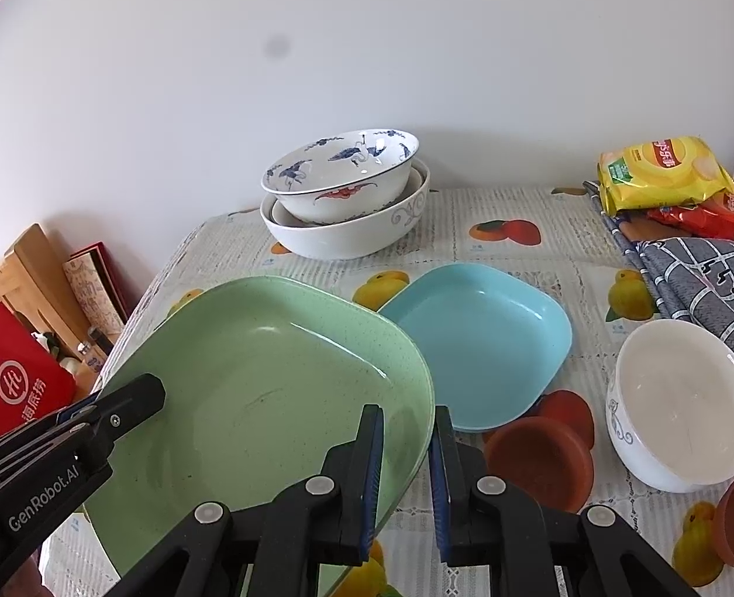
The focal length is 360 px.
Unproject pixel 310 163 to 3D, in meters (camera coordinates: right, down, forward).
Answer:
(-0.077, -0.178, 0.448)

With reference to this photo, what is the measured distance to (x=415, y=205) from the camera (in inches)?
13.83

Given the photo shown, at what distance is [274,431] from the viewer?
145mm

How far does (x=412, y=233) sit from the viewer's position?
420 millimetres

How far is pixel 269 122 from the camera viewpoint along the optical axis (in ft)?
1.541

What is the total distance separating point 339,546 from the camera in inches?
2.41

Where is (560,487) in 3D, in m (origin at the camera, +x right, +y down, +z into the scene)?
(0.116, 0.115, 0.175)

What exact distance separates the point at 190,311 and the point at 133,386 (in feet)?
0.162

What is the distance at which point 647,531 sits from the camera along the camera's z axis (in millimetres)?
141

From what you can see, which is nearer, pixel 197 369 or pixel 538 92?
pixel 197 369

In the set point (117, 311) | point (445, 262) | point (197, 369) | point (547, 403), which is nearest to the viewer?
point (197, 369)

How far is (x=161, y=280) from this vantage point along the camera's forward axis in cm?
46.9

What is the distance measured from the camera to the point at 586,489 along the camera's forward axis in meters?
0.157

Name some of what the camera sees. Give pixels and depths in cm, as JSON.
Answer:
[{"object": "blue-patterned bowl", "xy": [339, 172], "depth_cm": 45.9}, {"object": "blue plate", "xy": [485, 342], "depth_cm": 27.8}, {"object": "white bowl", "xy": [684, 406], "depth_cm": 18.8}]

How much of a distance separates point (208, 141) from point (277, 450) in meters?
0.521

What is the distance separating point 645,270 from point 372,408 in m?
0.336

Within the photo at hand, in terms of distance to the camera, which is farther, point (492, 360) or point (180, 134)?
point (180, 134)

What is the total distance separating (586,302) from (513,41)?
1.131 ft
